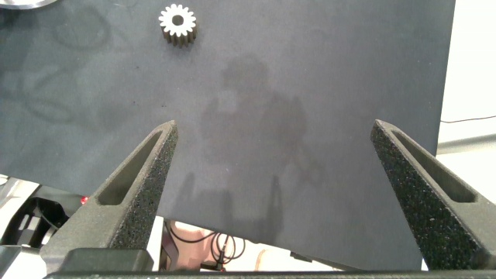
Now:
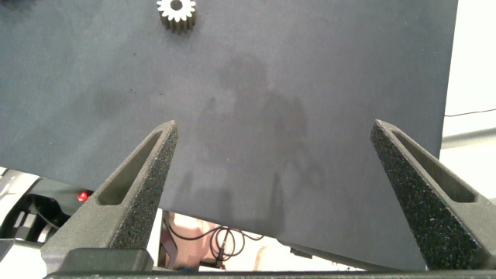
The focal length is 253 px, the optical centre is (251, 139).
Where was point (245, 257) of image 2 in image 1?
[245, 260]
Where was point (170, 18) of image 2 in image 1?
[171, 33]
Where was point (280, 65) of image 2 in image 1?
[278, 77]
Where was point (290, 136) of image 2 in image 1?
[287, 147]
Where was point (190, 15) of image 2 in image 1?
[190, 30]
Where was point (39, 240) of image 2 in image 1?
[43, 243]
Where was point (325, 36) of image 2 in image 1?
[323, 48]
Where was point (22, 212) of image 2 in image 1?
[27, 215]
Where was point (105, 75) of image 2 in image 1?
[108, 88]
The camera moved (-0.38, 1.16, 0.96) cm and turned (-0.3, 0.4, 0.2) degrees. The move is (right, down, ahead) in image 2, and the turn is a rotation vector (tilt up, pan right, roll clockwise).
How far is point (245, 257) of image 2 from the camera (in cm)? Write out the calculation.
Match in image 1: (245, 260)
Lens distortion: small
Corrected for the turn = (245, 260) rotated by (0.3, -0.4, -0.2) degrees = (244, 258)
Disparity in x = 244 − 245 = -1 px, too small to triangulate
Estimated depth ≈ 104.7 cm
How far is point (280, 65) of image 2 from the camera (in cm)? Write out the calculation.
Match in image 1: (278, 77)
Lens distortion: small
Corrected for the turn = (278, 77) rotated by (0.3, -0.4, -0.2) degrees = (276, 76)
Disparity in y = 76 − 65 = 11 px
Pixels from centre = 76 − 139 = -63 px
Depth = (focal length × move down − pixels from centre × move ahead) / disparity = (253 × 1.16 − (-63) × 0.96) / 11 = (293.48 − (-60.48)) / 11 = 353.96 / 11 = 32.2 cm
